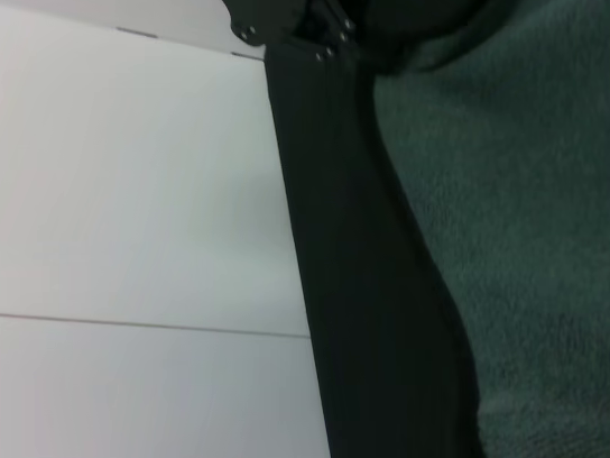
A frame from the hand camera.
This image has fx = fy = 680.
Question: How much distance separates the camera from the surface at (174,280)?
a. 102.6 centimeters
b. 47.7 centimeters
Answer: b.

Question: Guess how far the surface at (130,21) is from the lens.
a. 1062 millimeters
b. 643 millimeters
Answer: b.

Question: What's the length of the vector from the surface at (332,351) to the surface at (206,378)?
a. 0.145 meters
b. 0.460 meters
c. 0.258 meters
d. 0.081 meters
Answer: d.

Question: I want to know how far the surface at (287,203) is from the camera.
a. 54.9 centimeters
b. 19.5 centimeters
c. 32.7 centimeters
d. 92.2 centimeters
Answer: a.

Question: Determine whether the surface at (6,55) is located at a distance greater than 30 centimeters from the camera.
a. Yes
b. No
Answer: a.

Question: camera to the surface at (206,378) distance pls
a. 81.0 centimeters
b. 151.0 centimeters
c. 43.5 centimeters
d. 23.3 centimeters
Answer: c.

